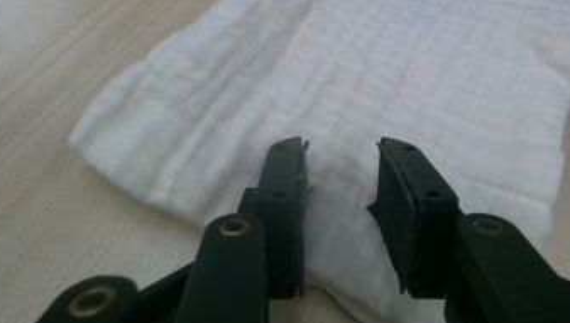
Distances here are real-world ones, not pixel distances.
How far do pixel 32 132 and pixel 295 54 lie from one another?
0.09 meters

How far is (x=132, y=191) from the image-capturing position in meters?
0.11

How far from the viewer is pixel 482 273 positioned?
5.6cm

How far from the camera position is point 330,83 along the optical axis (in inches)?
5.36

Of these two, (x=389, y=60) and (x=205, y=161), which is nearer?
(x=205, y=161)

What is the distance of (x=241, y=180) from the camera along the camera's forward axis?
117mm

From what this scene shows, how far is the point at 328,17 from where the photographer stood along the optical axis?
15.0cm

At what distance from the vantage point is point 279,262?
0.235ft

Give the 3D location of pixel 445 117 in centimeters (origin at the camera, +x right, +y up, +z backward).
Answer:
(6.1, 1.7, -13.5)

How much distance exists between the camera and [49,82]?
0.407ft

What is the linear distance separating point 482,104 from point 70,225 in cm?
14.8

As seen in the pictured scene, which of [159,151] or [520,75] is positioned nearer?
[159,151]

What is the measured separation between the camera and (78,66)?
12.8 cm

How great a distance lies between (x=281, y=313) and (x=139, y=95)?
0.273ft

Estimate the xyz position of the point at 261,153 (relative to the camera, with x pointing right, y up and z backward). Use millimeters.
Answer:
(-8, 3, -122)

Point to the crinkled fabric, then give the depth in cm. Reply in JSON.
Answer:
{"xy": [422, 61], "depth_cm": 14.6}

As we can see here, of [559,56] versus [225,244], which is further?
[559,56]

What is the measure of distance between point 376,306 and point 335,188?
0.117 feet
